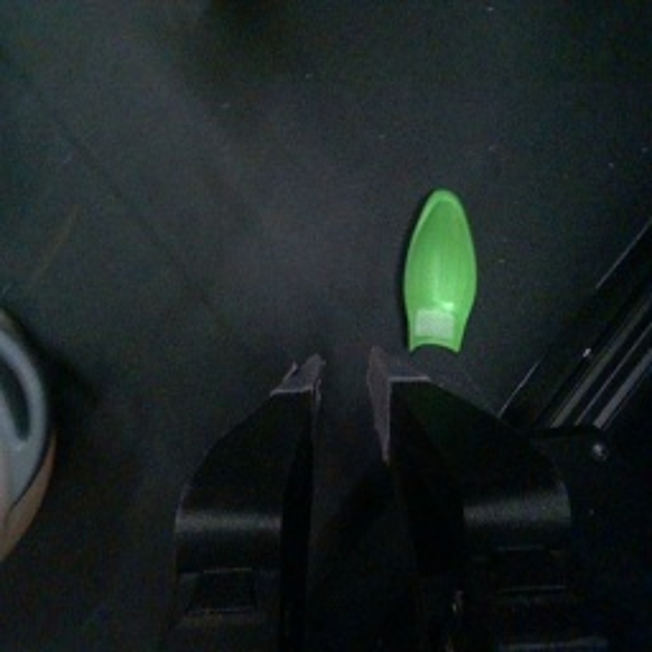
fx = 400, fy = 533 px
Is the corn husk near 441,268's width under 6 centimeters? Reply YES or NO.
YES
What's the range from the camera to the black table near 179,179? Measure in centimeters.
17.9
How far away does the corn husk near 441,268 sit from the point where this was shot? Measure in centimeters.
18.3
